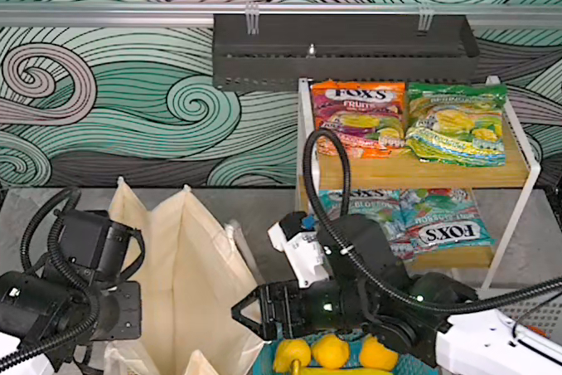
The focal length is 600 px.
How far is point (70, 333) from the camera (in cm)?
48.6
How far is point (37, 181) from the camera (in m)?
1.258
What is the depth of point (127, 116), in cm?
116.4
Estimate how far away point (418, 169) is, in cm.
79.6
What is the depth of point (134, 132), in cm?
119.3
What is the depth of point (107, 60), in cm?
104.7
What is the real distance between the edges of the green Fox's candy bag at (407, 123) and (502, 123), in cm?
12.1
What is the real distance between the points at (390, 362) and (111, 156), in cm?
70.0
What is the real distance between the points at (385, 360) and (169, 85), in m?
0.611
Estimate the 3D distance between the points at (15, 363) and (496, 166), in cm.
61.4
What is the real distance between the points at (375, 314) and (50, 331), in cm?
31.2
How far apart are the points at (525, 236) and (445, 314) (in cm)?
70.2
